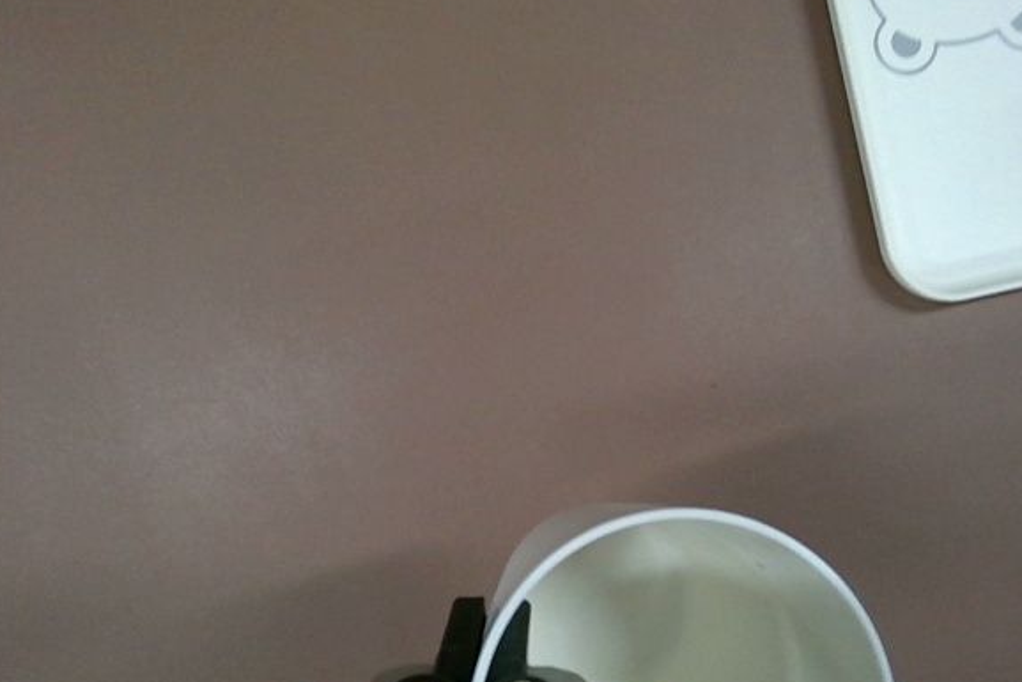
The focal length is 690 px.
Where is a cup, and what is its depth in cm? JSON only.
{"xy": [700, 608], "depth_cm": 19.1}
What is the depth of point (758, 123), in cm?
34.1
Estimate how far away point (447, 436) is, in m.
0.338
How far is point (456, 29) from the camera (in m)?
0.338
